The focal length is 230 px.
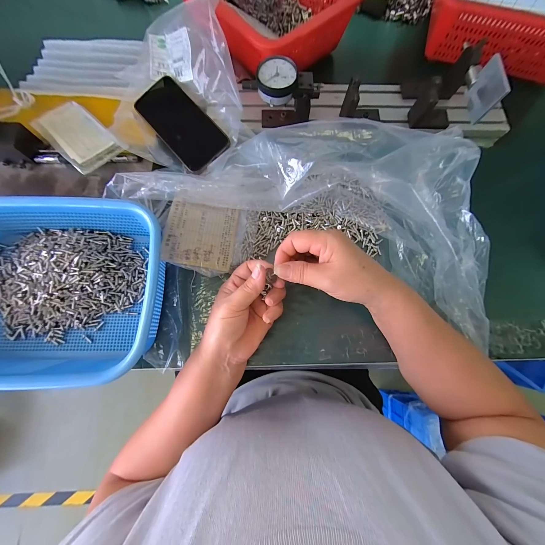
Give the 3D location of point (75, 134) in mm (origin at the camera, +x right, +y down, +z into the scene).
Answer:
(-292, -205, 344)

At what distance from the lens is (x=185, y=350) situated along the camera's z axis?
0.999 ft

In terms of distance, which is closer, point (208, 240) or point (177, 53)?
point (208, 240)

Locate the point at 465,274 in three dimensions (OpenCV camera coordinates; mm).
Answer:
(237, 3, 284)

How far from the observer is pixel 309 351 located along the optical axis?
31.0cm

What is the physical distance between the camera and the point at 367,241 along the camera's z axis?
34.8 centimetres

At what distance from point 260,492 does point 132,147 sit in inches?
16.97

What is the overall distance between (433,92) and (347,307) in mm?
324

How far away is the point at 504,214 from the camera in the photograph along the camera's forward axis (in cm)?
57.7

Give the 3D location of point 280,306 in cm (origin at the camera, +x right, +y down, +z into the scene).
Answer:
(1.0, 4.1, 27.5)

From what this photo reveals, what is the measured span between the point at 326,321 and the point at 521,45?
22.24 inches

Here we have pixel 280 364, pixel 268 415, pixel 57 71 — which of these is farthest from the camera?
pixel 57 71

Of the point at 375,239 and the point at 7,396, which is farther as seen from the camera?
the point at 7,396

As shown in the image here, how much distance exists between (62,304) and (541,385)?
1.525 metres

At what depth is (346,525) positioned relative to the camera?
14.9cm

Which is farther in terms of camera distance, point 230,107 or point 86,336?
point 230,107

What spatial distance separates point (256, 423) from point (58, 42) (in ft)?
2.343

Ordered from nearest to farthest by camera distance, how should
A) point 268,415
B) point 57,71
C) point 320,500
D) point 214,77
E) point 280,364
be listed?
point 320,500, point 268,415, point 280,364, point 214,77, point 57,71

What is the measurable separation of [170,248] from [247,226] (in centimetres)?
10.9

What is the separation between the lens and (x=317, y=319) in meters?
0.321

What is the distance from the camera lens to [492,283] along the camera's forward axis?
595 mm

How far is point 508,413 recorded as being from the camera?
238mm

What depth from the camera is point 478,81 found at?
0.324 metres
